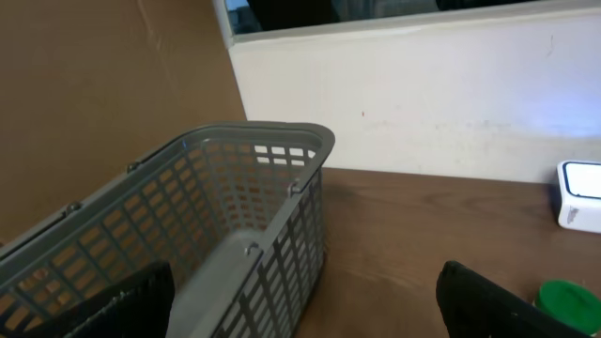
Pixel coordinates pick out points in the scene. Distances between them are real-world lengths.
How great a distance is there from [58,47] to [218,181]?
0.32 m

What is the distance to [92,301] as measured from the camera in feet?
0.22

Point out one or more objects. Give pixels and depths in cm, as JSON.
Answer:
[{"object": "basket", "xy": [235, 216], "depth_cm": 64.2}]

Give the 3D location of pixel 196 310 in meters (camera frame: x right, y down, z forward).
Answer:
(-0.183, 0.244, 0.525)

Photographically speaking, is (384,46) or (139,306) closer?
(139,306)

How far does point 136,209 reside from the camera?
46.1cm

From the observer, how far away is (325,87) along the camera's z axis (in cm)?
76.2

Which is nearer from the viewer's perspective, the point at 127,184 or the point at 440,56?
the point at 127,184

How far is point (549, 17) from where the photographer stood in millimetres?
542

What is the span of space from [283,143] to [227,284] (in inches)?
11.58

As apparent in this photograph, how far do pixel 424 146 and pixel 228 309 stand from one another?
25.43 inches

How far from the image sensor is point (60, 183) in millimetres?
458

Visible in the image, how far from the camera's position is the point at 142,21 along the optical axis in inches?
22.02

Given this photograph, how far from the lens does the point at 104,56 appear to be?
1.647 feet

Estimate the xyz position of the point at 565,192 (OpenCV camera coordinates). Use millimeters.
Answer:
(487, 42, 558)

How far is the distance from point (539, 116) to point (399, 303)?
0.48 m

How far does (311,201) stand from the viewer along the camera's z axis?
16.58 inches
